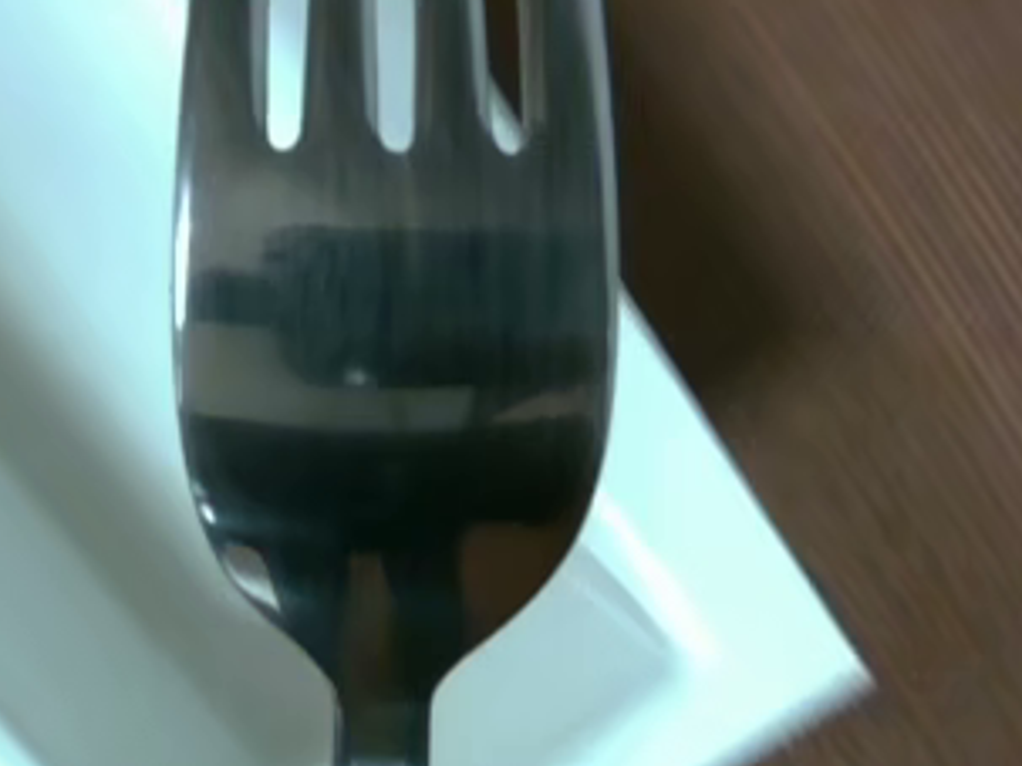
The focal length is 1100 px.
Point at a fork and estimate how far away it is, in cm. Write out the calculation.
Position in the image: (396, 275)
Edges: (197, 506), (585, 506)
Span in pixels = 585 - 197 = 388 px
Actual span ≈ 3.1 cm
Distance = focal length × actual span / span in pixels = 1100 × 3.1 / 388 = 8.8 cm
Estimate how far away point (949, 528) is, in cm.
22.3
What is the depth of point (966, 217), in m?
0.208
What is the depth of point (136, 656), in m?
0.214
